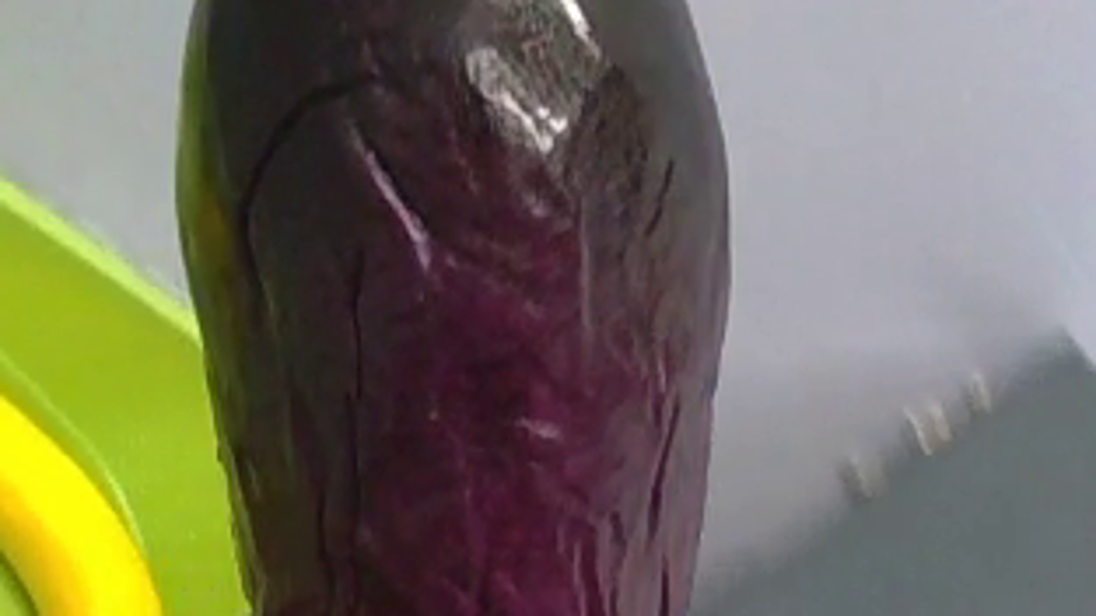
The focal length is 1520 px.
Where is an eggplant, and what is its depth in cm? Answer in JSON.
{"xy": [460, 344], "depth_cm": 11.2}
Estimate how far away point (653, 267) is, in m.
0.115
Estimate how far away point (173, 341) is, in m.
0.485
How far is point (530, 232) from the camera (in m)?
0.109
